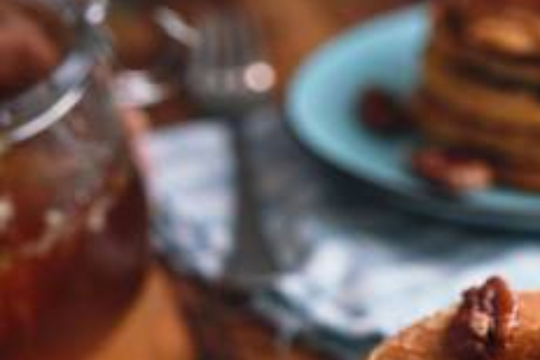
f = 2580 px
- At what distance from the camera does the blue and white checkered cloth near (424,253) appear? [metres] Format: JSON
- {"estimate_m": 0.858}
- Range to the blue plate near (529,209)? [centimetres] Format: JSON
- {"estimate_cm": 85.1}
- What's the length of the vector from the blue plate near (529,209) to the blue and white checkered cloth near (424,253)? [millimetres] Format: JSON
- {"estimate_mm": 38}
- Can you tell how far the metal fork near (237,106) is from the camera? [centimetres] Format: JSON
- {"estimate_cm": 92.9}
